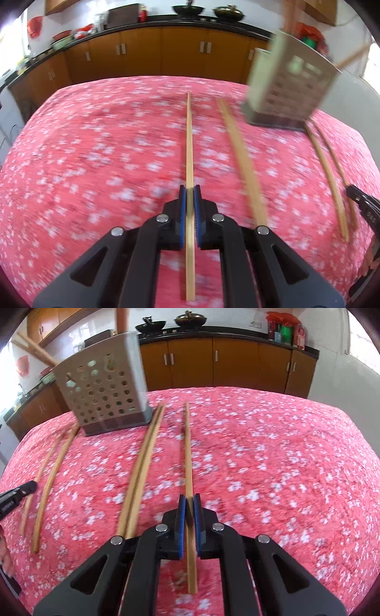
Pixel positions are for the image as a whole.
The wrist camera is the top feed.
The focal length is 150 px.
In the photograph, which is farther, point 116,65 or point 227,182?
point 116,65

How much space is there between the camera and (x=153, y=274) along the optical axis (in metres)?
0.041

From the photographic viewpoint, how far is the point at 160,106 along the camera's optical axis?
0.675ft

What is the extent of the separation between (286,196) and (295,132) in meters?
0.138

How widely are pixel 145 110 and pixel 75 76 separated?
176.6 centimetres

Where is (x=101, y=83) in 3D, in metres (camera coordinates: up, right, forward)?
(0.161, -0.199, 0.258)

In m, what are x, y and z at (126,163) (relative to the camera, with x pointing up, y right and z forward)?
(-0.009, -0.066, 0.142)

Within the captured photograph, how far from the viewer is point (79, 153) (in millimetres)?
143

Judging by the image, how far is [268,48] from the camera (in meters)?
0.906

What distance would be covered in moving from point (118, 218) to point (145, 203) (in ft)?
0.094

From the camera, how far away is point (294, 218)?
113mm

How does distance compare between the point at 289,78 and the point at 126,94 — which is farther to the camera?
the point at 126,94

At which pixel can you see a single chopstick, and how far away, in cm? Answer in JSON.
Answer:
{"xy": [188, 132], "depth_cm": 16.8}

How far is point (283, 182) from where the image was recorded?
14.0cm

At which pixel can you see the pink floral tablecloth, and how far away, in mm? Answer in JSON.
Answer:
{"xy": [94, 141], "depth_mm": 156}

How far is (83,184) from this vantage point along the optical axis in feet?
0.396

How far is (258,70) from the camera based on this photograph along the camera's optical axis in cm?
16.0

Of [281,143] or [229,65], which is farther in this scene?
[229,65]

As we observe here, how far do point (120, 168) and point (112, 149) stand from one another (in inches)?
1.16
